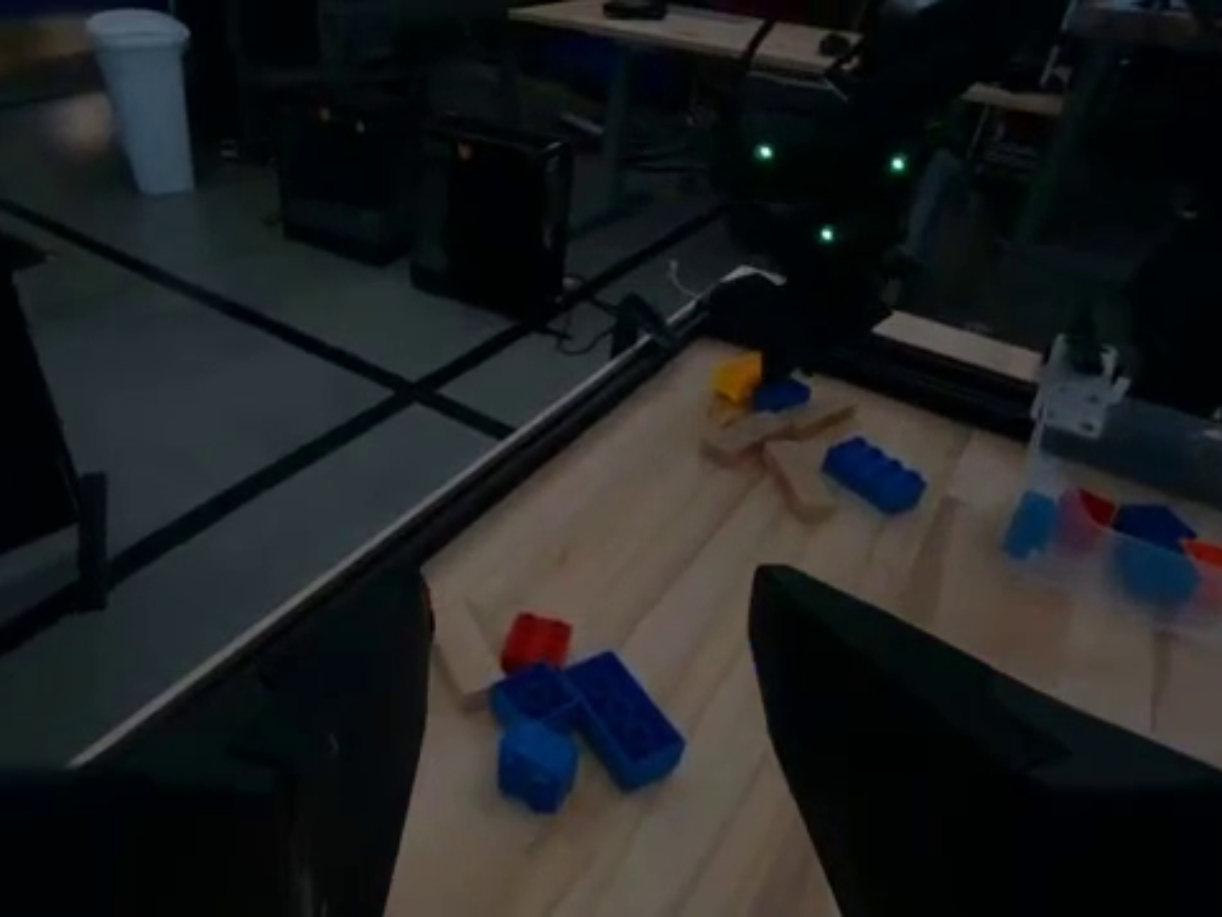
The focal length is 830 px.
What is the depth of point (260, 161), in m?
3.605
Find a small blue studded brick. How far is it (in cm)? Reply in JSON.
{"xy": [859, 467], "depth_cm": 59.1}
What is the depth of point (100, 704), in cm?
140.3
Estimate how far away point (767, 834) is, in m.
0.378
